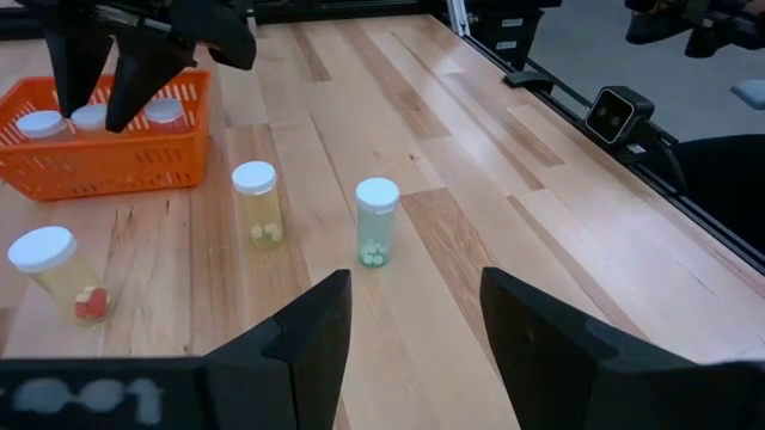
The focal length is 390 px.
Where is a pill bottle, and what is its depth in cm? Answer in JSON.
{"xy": [43, 256], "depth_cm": 19.0}
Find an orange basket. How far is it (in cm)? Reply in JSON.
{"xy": [150, 159], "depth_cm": 29.0}
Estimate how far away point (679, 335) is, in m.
0.247
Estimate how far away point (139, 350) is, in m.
0.221
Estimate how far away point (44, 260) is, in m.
0.189
